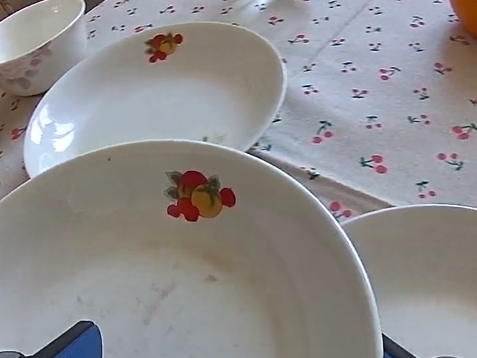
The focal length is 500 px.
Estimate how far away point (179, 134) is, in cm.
33.9
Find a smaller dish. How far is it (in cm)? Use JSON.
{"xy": [179, 81], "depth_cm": 37.3}
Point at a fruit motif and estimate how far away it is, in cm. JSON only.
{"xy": [195, 195], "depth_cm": 17.2}
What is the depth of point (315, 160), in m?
0.30
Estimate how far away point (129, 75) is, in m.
0.38
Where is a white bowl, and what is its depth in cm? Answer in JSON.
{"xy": [54, 39], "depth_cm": 36.5}
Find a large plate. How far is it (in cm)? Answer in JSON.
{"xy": [235, 319], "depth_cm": 15.8}
